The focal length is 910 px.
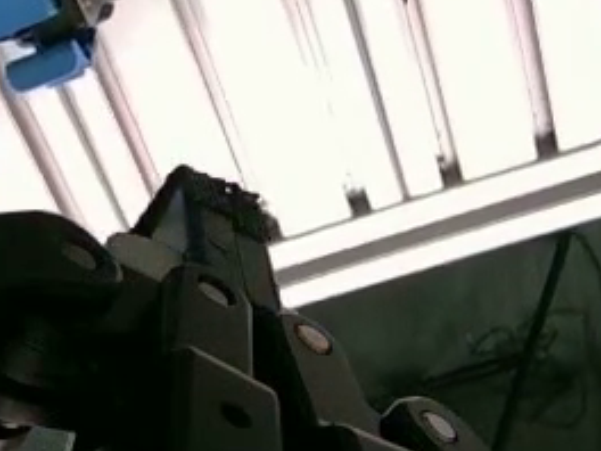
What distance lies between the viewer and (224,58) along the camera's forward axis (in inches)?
14.45

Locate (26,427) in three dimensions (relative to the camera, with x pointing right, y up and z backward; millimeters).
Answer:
(-32, -24, -102)

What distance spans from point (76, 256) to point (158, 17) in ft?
0.864

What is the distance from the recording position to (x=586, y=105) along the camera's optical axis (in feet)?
1.290

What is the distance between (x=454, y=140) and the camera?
39.5 centimetres

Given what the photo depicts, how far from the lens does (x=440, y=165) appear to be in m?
0.403

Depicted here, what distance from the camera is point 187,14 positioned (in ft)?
1.172

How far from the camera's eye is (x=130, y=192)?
392 millimetres

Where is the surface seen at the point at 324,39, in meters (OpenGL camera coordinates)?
(0.008, 0.073, -0.368)

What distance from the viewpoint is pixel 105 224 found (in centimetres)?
39.8

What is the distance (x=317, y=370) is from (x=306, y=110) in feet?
0.880

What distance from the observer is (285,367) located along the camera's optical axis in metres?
0.121

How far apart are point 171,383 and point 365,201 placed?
32.0cm

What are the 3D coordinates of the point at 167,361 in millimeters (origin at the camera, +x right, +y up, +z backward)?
(-15, -15, -98)

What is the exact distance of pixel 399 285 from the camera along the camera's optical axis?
1.421 metres
